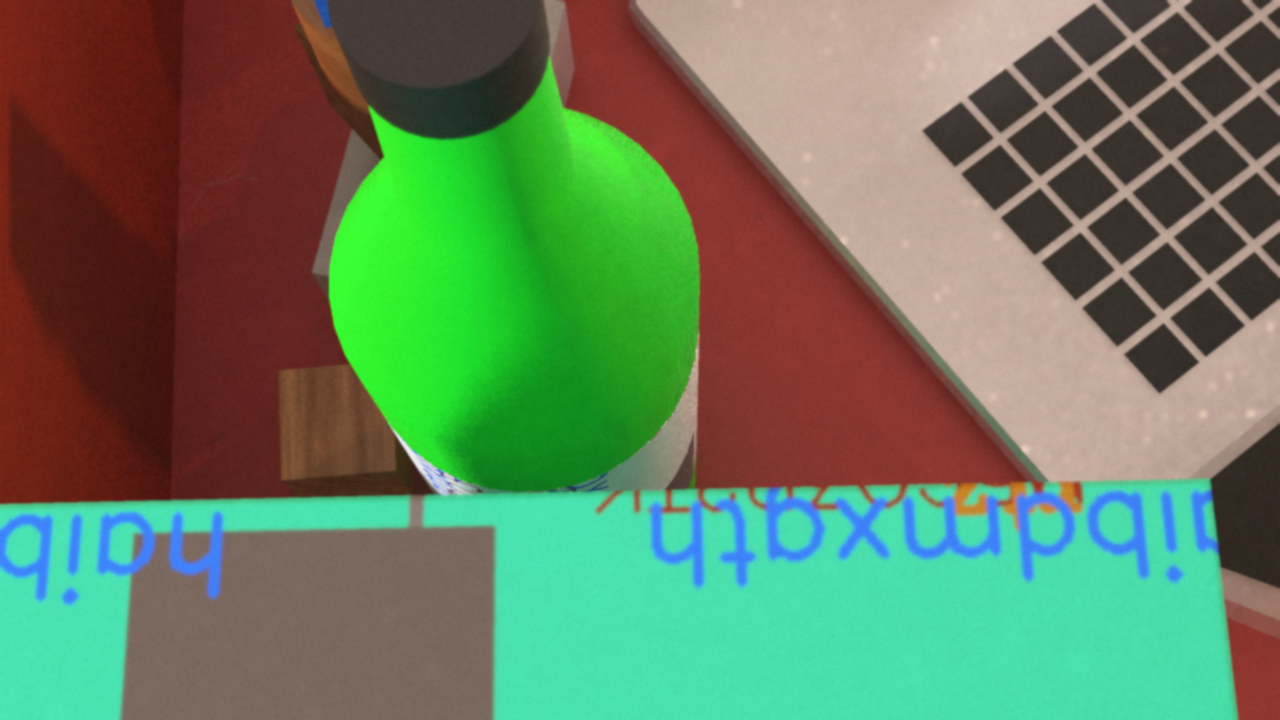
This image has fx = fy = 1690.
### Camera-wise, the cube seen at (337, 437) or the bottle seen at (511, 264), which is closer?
bottle

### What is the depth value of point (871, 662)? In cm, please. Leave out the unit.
20.2

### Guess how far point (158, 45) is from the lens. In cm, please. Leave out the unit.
54.3

